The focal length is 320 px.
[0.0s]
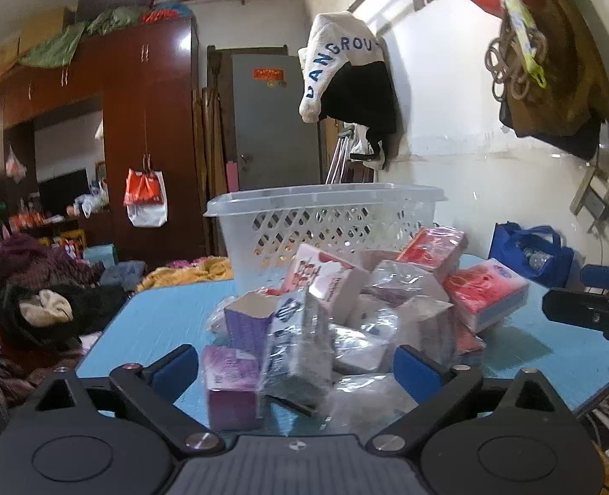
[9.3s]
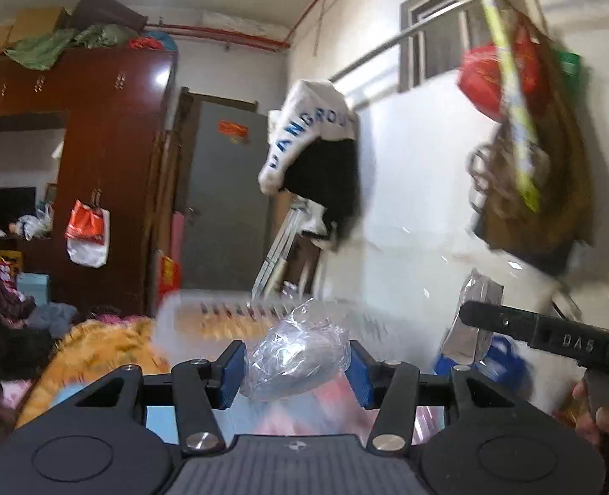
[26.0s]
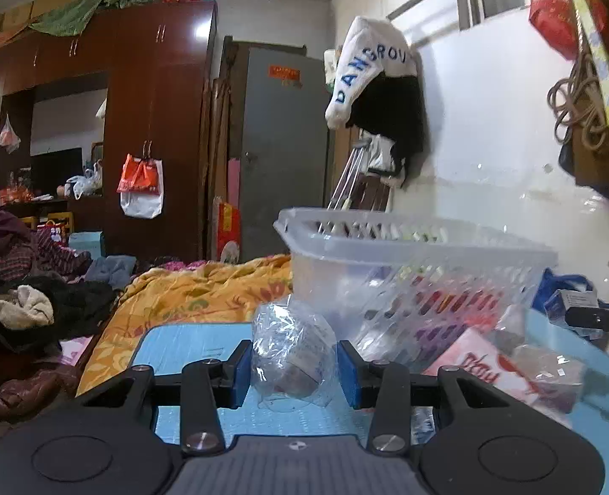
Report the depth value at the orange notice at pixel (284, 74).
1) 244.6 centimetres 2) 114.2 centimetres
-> 1
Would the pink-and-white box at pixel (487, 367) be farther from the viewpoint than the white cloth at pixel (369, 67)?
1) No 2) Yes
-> 1
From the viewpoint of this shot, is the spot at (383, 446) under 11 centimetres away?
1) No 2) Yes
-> 2
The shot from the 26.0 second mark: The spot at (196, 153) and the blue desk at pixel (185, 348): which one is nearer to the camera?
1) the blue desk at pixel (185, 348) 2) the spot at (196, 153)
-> 1
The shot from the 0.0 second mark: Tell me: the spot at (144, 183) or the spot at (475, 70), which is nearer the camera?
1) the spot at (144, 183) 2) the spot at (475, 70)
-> 2
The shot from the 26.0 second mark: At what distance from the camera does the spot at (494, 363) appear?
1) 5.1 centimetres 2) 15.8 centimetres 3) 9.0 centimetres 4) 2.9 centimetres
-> 2
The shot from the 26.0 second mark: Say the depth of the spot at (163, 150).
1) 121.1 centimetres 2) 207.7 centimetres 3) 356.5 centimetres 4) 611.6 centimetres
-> 2
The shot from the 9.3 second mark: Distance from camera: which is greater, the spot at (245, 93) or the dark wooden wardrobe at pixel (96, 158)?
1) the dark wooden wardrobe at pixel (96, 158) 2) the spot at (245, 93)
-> 2
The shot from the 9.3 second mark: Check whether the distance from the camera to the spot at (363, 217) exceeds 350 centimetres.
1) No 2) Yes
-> 1
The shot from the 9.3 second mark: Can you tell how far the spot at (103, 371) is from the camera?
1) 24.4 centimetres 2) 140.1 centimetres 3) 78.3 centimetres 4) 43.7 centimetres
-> 3
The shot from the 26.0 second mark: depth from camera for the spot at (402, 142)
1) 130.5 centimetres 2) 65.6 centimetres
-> 1
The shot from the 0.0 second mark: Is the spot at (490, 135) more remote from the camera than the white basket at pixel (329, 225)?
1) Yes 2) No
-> 1
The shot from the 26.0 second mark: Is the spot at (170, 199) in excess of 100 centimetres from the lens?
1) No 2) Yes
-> 2
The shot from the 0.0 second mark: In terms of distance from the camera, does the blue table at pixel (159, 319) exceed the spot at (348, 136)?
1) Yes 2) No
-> 2
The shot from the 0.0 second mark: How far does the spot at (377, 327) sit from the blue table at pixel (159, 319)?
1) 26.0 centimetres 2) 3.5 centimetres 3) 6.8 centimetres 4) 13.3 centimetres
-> 1
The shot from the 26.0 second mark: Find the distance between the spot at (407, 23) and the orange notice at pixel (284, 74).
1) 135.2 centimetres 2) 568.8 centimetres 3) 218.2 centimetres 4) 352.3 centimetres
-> 1
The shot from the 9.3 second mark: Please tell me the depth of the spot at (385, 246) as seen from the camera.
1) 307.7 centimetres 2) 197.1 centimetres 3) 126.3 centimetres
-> 3
